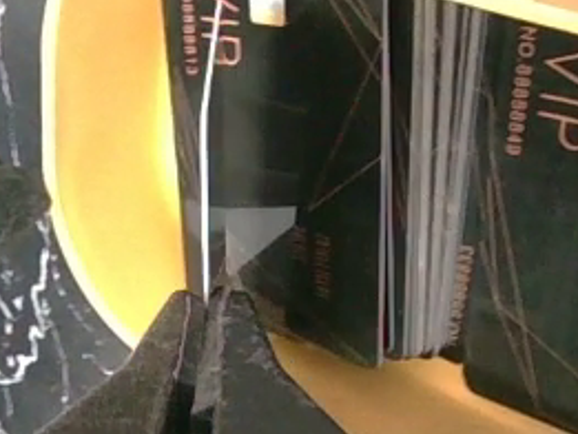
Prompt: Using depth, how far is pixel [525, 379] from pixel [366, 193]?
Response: Just about 2.0 inches.

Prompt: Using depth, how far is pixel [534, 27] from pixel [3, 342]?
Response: Just about 9.5 inches.

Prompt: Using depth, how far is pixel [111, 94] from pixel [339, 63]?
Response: Just about 2.5 inches.

